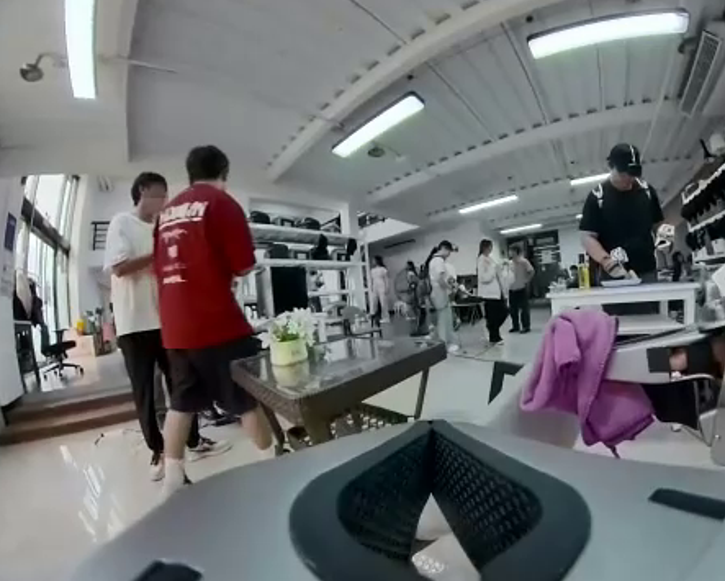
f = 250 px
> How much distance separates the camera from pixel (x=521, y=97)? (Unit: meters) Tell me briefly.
Seen from the camera, pixel (x=521, y=97) lies at a depth of 1.93 meters.
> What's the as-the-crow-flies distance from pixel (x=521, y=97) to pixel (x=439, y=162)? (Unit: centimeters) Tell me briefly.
The straight-line distance between pixel (x=521, y=97) and pixel (x=439, y=162) is 166 centimeters.
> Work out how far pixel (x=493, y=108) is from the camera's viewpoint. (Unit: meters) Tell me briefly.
From the viewpoint of this photo, pixel (x=493, y=108) is 2.21 meters away.
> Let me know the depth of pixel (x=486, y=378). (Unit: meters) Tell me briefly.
The camera is separated from pixel (x=486, y=378) by 2.07 meters.
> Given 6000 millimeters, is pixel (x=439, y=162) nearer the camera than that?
Yes
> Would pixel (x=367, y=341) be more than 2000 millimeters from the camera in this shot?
No
